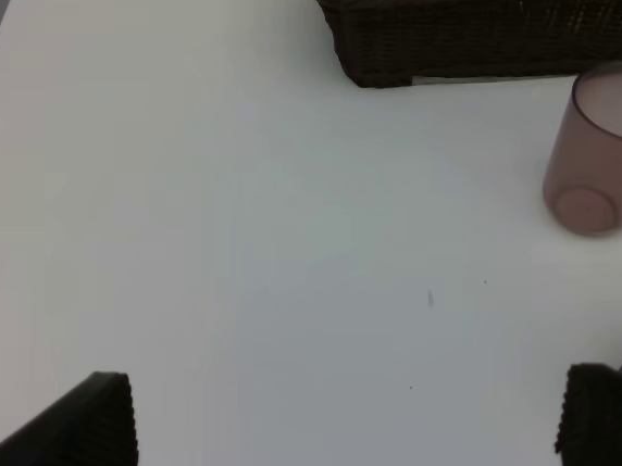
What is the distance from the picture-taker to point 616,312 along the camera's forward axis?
419 millimetres

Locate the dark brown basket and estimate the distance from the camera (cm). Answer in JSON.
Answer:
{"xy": [486, 29], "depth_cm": 50.1}

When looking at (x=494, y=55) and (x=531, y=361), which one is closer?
(x=531, y=361)

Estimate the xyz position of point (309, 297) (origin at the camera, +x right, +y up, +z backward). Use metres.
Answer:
(-0.001, -0.043, -0.437)

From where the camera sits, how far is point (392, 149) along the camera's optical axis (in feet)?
1.702

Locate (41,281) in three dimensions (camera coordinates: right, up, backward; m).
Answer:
(-0.182, -0.033, -0.455)

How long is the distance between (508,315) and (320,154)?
0.631 ft

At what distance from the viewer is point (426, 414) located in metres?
0.383

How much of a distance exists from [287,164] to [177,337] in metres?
0.164

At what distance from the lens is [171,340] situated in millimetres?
422

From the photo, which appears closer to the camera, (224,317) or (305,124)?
(224,317)

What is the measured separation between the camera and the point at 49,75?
595 mm

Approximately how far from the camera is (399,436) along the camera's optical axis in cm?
37.6

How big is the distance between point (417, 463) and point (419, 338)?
7.8cm

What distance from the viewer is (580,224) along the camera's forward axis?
44.6cm

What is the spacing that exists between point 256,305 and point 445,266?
131 millimetres

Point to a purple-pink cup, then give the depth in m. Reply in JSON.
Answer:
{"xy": [608, 147], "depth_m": 0.386}

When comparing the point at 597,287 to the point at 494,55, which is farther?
the point at 494,55

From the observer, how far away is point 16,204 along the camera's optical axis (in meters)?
0.500
